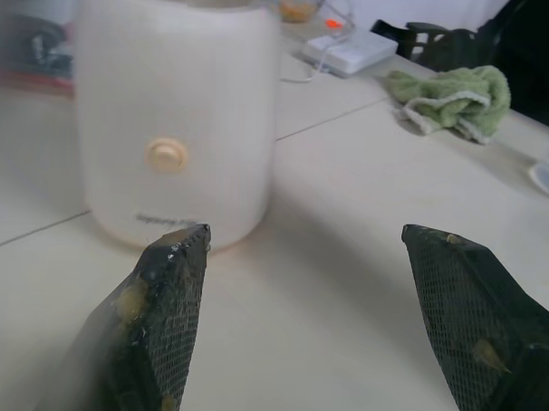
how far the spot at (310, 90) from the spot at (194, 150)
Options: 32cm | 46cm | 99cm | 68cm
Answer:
32cm
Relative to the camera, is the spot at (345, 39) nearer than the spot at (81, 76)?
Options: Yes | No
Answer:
No
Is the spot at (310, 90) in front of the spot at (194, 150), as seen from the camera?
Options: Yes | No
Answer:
No
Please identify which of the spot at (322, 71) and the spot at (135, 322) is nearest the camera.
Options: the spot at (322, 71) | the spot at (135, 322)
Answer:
the spot at (135, 322)
